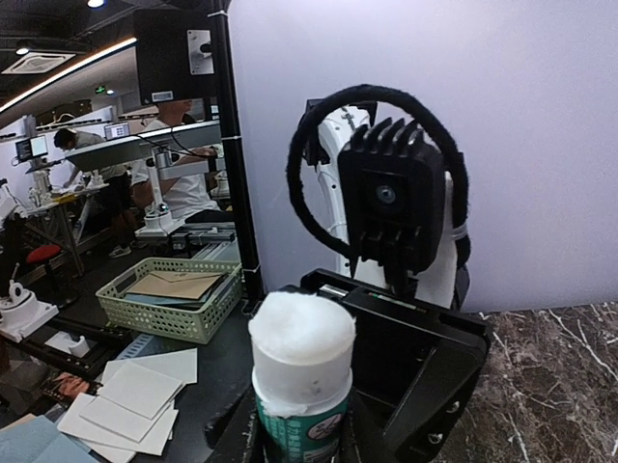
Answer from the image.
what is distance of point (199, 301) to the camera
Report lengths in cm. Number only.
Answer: 62.2
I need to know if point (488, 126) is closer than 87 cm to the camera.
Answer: Yes
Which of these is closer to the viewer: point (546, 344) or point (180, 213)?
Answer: point (546, 344)
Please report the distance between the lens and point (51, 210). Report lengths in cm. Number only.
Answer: 243.8
